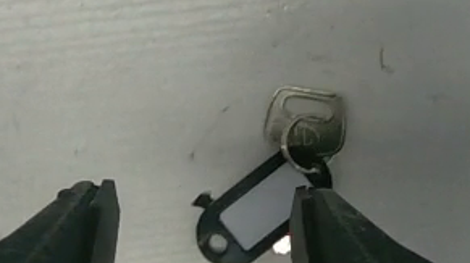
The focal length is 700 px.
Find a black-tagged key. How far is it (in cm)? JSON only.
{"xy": [246, 218], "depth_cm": 22.1}
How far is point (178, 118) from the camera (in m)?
0.22
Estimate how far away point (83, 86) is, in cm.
22.2
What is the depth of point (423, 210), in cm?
21.7
